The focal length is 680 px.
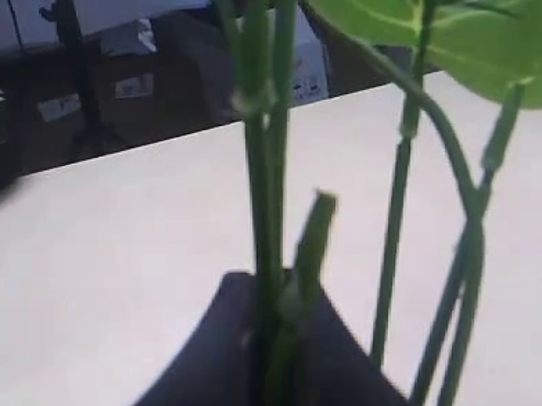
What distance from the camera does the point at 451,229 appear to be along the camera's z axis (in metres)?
0.547

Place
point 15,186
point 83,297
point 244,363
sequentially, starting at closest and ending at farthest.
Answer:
1. point 244,363
2. point 83,297
3. point 15,186

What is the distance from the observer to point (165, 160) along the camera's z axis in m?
0.763

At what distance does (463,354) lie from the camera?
0.403 meters

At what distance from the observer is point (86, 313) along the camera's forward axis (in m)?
0.506

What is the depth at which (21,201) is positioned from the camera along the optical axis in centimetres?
70.8

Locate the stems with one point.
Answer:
(265,182)

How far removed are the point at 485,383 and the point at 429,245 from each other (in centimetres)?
15.1

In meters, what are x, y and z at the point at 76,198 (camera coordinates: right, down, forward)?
(-0.197, -0.005, 0.698)

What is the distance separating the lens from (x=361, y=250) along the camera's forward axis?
53.6 cm

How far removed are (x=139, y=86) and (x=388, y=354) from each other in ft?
4.271

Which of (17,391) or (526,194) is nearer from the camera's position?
(17,391)

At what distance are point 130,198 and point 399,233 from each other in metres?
0.280

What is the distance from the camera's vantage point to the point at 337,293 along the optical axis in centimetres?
48.8

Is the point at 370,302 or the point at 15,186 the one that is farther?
the point at 15,186

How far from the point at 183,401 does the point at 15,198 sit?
27.10 inches

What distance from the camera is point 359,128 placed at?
77.8 centimetres

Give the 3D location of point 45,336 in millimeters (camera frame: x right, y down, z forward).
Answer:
(-156, 91, 488)
